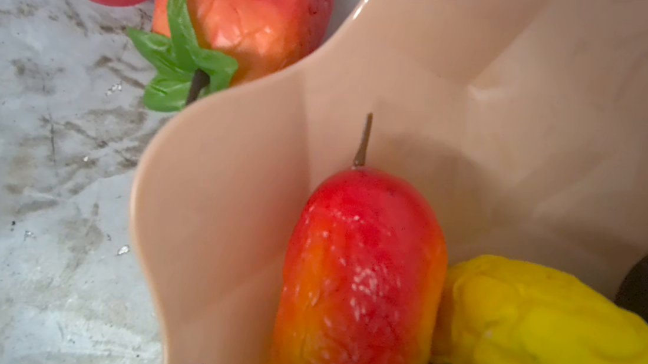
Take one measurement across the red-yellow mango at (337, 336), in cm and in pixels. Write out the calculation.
Physical span ≈ 3.7 cm
Edges: (275, 325), (430, 353)
Apparent span = √((430 − 275)² + (353 − 325)²) = 158 px
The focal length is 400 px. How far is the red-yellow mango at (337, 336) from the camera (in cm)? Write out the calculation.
Distance from the camera = focal length × physical span / apparent span = 400 × 3.7 / 158 = 9.4 cm
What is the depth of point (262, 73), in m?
0.114
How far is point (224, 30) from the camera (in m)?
0.111
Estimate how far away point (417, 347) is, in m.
0.091
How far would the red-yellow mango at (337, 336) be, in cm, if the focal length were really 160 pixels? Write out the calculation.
Distance from the camera = focal length × physical span / apparent span = 160 × 3.7 / 158 = 3.7 cm
